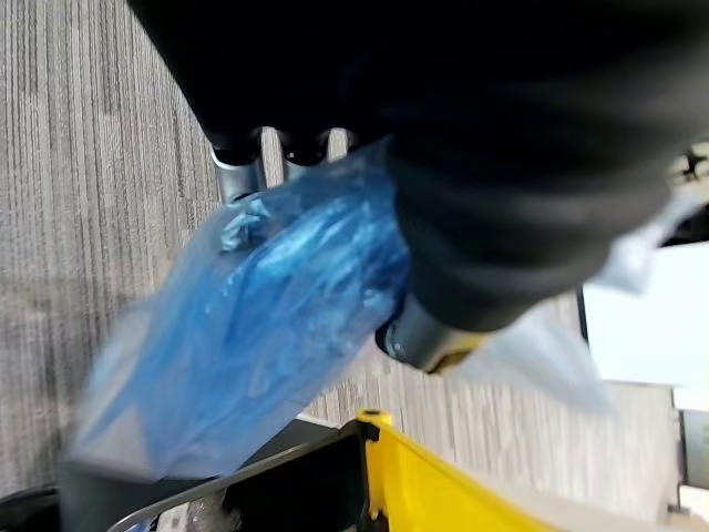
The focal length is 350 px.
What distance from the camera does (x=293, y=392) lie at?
0.143 m

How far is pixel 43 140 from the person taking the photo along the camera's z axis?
19.01 inches

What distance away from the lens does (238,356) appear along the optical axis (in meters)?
0.133

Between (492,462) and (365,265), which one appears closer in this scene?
(365,265)

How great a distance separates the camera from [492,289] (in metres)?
0.064

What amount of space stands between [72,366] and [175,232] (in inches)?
9.56

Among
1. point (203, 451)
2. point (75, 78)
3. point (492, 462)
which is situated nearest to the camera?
point (203, 451)

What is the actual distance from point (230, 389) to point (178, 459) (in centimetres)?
7.3

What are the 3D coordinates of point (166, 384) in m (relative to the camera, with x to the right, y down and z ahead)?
(-0.084, 0.042, 0.150)

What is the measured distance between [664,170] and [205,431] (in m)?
0.180

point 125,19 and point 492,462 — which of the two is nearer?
point 125,19

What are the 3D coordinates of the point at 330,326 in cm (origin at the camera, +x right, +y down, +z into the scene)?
(-1.0, 1.3, 11.1)

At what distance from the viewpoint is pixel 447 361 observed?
10.0 cm

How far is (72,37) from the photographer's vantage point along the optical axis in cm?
50.9

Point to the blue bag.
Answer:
(266,321)

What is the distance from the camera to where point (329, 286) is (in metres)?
0.102

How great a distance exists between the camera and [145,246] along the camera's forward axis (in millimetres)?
555

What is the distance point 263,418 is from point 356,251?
0.104 m
